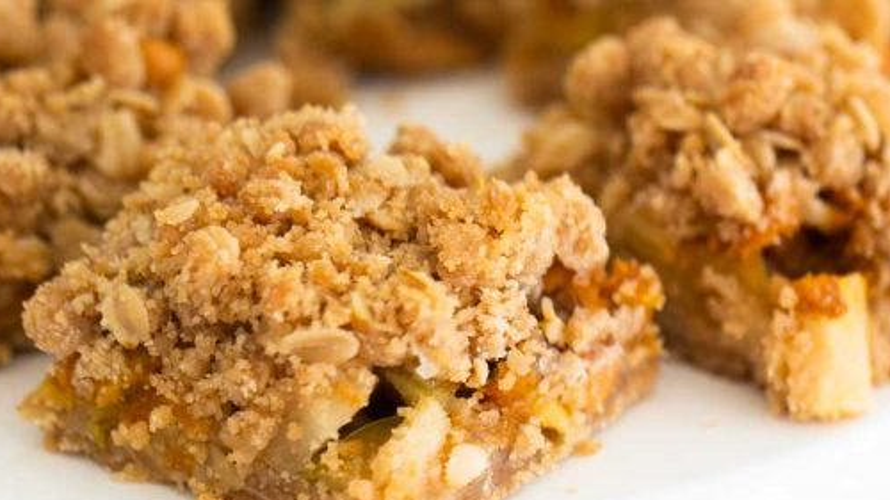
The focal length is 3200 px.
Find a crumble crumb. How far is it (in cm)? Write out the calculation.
Location: (340, 328)
Opposite edges: (31, 333), (655, 328)
Size in the image = √((655 - 31)² + (333 - 328)²) = 624 px
True size ≈ 7.0 cm
Depth = focal length · true size / size in the image = 3200 · 7.0 / 624 = 35.9 cm
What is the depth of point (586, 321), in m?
0.37
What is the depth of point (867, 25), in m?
0.43
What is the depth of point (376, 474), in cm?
34.8
